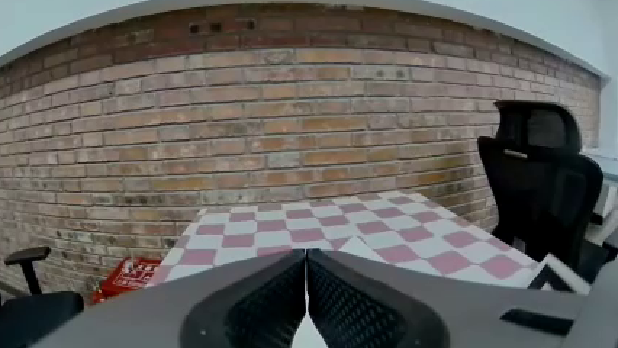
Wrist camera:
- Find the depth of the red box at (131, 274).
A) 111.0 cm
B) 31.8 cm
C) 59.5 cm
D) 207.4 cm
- C) 59.5 cm
